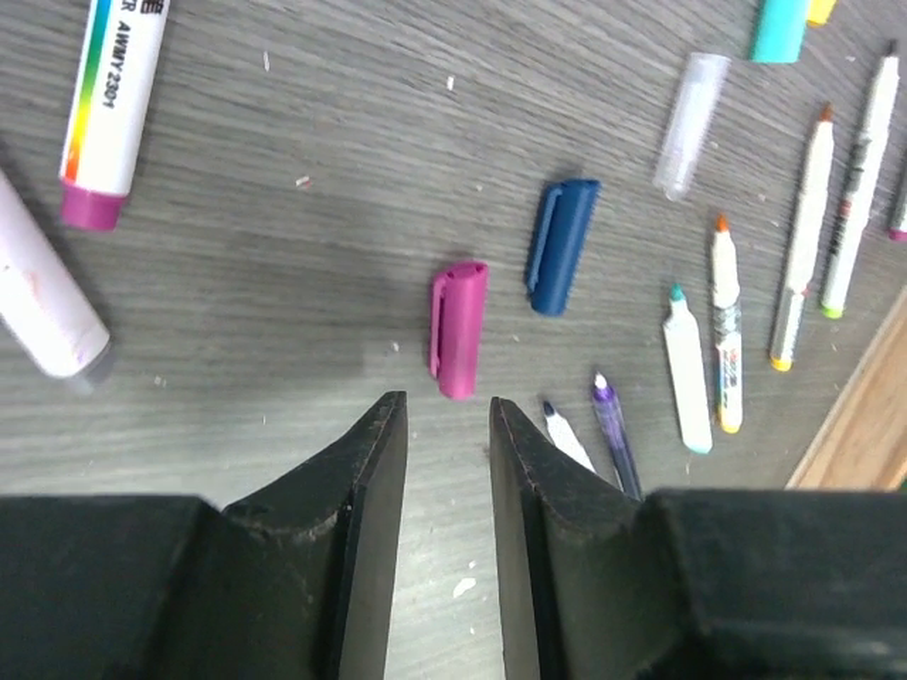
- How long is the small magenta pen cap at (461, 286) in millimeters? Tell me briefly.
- around 41 mm
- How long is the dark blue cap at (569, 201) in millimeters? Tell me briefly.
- around 41 mm
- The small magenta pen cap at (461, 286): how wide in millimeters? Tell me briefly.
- About 14 mm, judging by the image.
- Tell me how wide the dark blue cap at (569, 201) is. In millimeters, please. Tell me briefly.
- That'd be about 14 mm.
